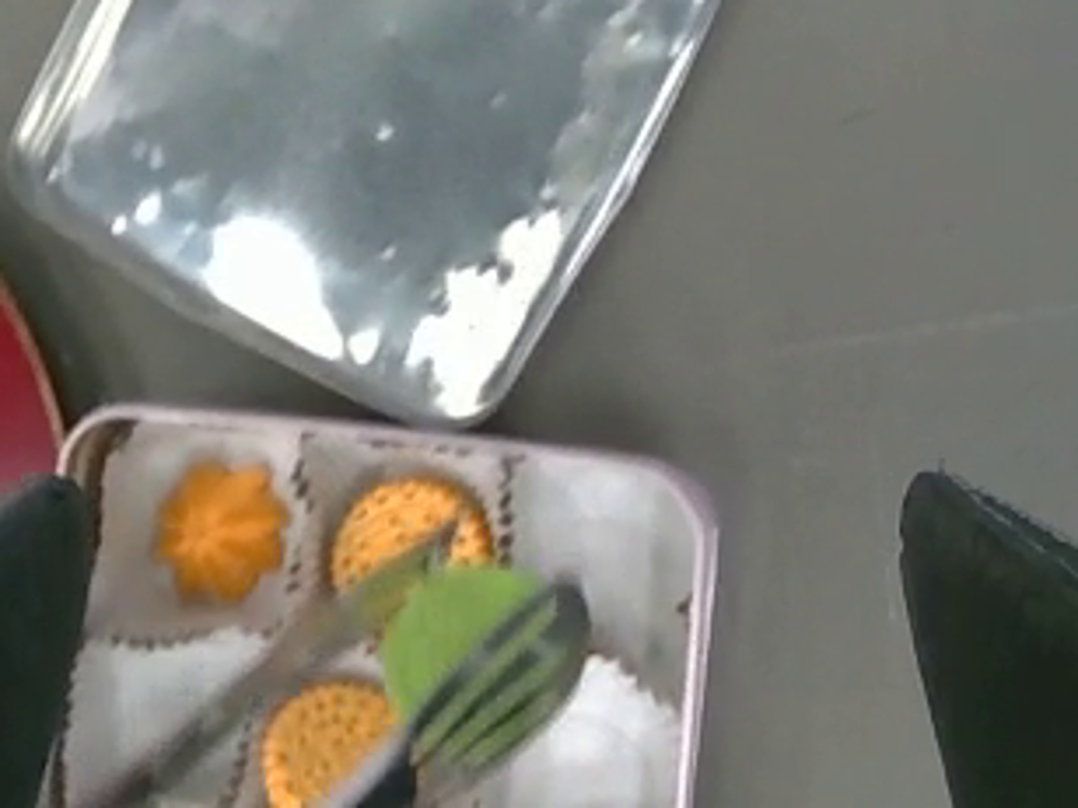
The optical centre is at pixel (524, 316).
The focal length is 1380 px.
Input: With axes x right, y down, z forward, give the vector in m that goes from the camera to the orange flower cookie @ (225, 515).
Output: -0.091, 0.061, 0.416
